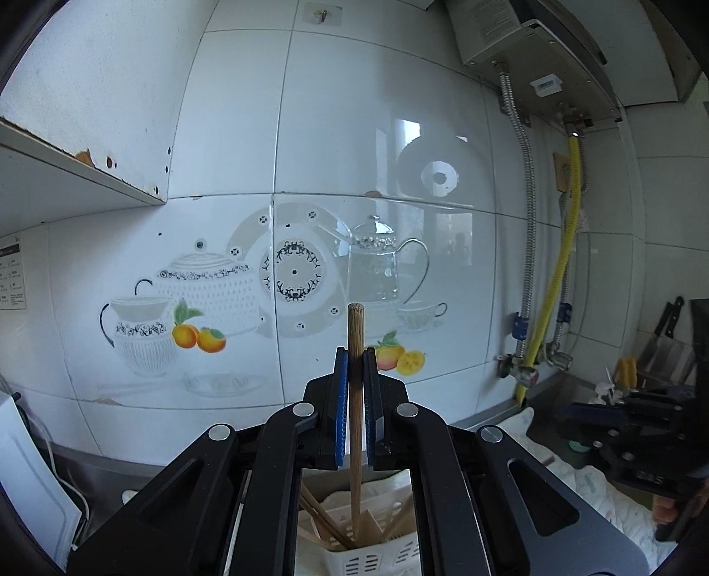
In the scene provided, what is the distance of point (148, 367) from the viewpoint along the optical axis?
0.805ft

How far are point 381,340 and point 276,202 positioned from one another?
210 millimetres

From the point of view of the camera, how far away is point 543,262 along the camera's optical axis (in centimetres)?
44.7

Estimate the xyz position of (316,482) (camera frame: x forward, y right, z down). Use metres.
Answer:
(0.316, -0.058, 0.280)

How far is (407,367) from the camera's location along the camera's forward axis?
0.36 metres

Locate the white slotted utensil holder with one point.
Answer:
(377,561)

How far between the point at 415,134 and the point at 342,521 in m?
0.49

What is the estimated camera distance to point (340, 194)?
0.30 metres

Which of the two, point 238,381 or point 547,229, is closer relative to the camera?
point 238,381

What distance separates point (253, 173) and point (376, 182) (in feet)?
0.47

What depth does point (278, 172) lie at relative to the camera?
0.27 meters

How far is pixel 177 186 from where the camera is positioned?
0.23 metres

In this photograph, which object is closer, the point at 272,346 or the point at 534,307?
the point at 272,346

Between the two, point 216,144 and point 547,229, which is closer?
point 216,144

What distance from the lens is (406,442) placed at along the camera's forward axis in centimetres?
6.8

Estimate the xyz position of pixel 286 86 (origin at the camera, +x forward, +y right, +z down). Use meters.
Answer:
(0.256, -0.085, -0.241)

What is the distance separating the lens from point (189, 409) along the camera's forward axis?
0.884 ft

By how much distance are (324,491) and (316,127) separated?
1.613 ft

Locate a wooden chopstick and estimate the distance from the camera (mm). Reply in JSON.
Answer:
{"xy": [356, 421], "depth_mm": 124}
